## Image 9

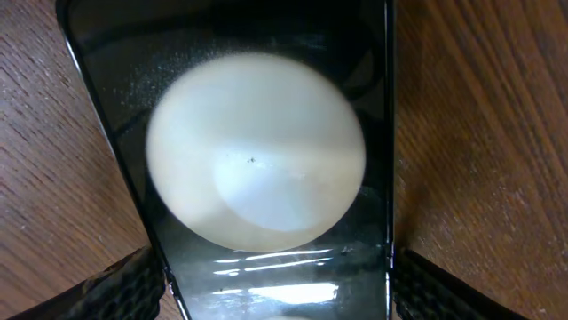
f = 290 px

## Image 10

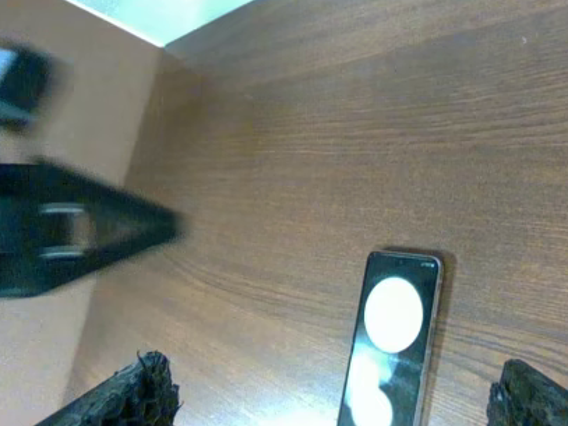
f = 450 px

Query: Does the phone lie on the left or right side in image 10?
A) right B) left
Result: A
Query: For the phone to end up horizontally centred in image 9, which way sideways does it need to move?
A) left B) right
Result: B
